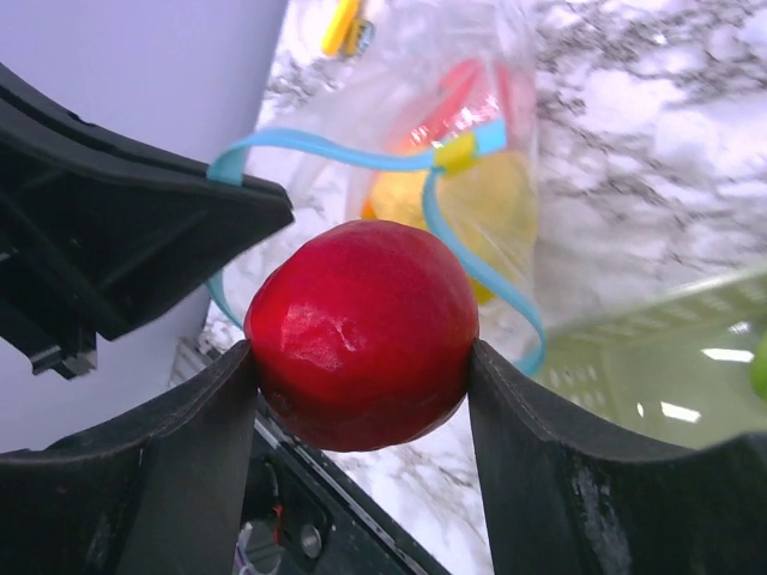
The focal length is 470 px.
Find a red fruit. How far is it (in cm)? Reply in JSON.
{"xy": [363, 326], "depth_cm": 11.7}
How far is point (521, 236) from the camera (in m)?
0.310
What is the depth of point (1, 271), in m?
0.146
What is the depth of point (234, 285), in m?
0.614
